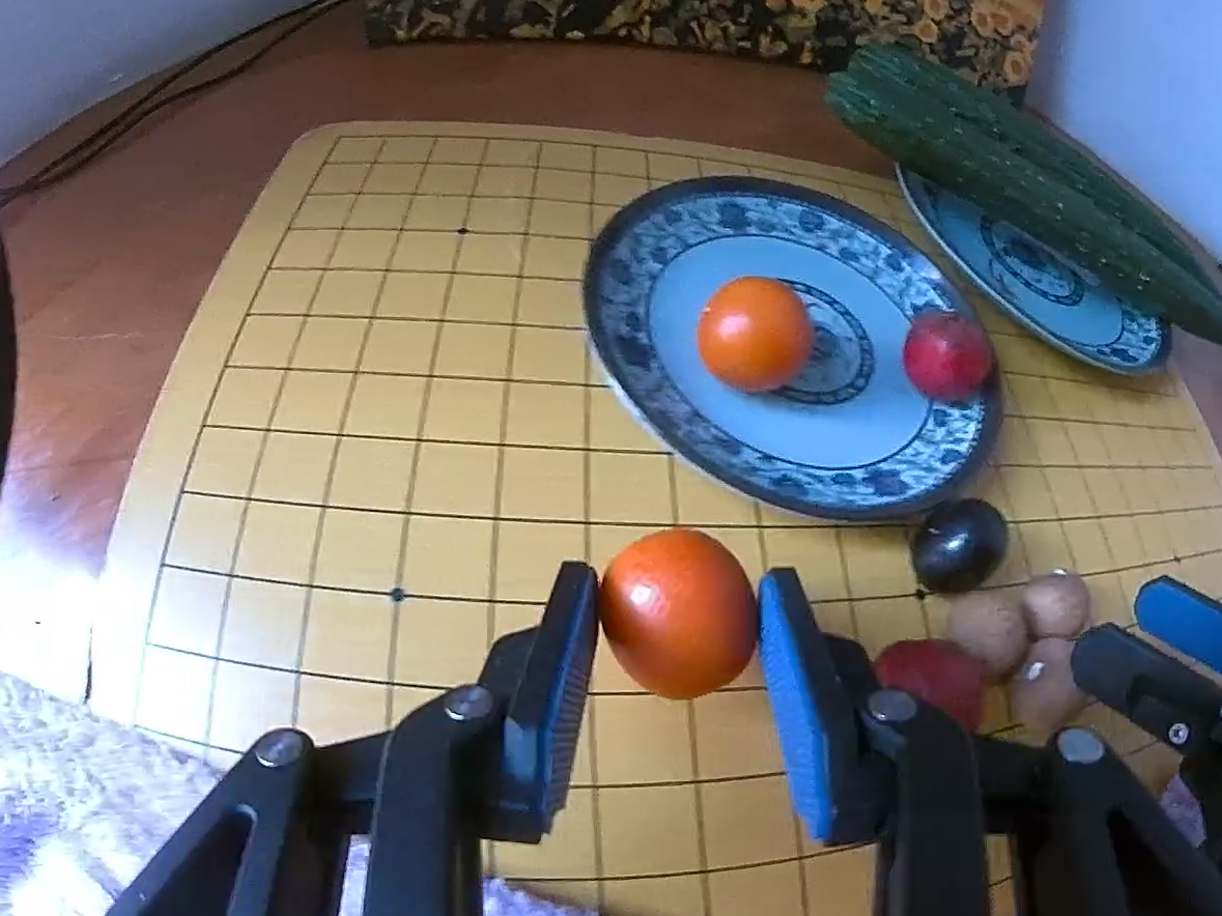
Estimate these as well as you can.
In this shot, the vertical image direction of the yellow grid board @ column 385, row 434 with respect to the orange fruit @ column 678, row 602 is up.
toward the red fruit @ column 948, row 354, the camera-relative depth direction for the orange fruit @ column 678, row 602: farther
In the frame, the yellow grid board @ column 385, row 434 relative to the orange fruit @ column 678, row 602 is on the left.
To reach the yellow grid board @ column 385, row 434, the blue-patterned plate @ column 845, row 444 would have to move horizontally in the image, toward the left.
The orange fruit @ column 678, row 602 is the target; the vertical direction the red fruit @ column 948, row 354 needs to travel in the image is down.
